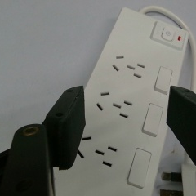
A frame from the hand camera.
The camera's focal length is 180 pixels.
The camera depth at the point at 20,63 is 21 cm.
From where the picture was taken, the point at 93,159 is about 15 cm away.
Depth-wise, of the point at 138,23 and the strip located at 134,101, the nearer is the strip located at 134,101.
Of the two, the point at 146,52 and the point at 88,176, the farther is the point at 146,52.
In camera coordinates, the point at 167,70 has a depth of 18 cm.
From the strip located at 134,101 to the point at 146,52 it is 6 cm.
